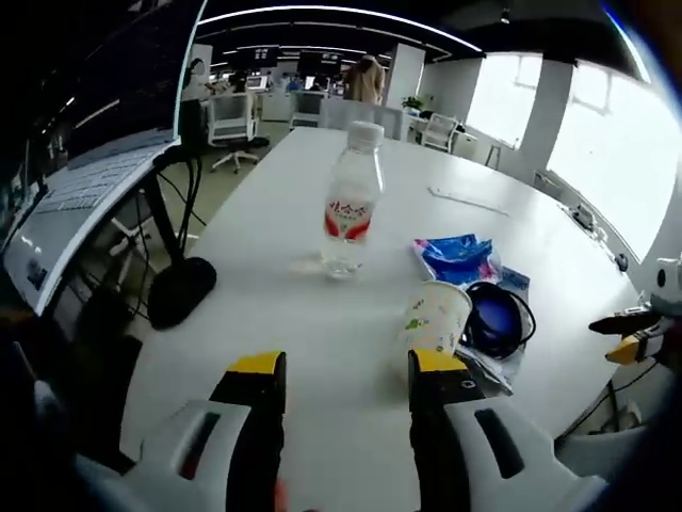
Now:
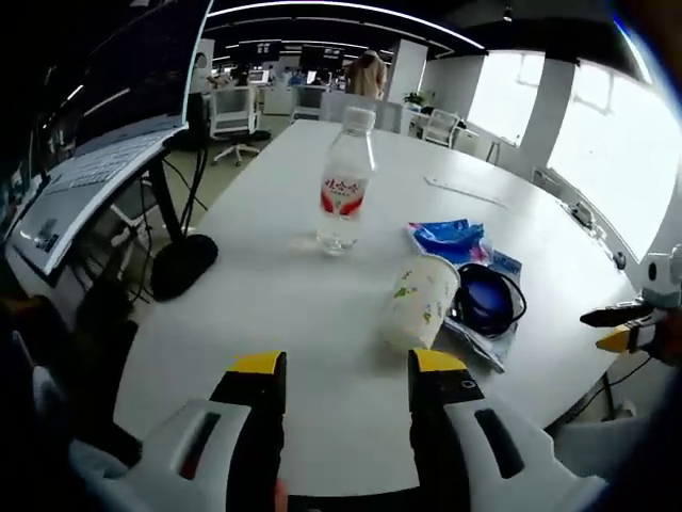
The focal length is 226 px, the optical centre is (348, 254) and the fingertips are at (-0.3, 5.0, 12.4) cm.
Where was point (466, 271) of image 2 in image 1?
[475, 290]
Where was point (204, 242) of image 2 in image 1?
[202, 266]
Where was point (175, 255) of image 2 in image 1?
[171, 281]
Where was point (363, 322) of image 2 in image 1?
[371, 351]
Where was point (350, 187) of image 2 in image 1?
[356, 210]
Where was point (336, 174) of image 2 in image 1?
[341, 195]
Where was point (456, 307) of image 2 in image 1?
[466, 332]
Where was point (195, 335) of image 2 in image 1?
[197, 366]
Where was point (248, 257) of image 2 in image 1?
[248, 280]
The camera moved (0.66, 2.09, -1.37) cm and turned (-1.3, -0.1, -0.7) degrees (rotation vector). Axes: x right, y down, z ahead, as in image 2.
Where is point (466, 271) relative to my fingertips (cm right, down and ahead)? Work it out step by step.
In image 1: (475, 290)
Lens distortion: too large to triangulate
Depth by eye: about 27.4 cm
Right of the camera: about 15.9 cm
Down from the camera: about 2.2 cm
Offset = (right, down, depth) - fingertips = (15.9, 2.2, 27.4) - (-0.3, 5.0, 12.4) = (16.2, -2.8, 15.0) cm
Is that point where the fingertips would close? no
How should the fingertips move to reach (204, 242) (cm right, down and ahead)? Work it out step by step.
In image 1: (202, 266)
Lens distortion: too large to triangulate
Depth by eye: about 23.2 cm
Right of the camera: about -17.4 cm
Down from the camera: about -1.5 cm
Offset = (right, down, depth) - fingertips = (-17.4, -1.5, 23.2) - (-0.3, 5.0, 12.4) = (-17.1, -6.5, 10.8) cm
Is that point where the fingertips would close? no
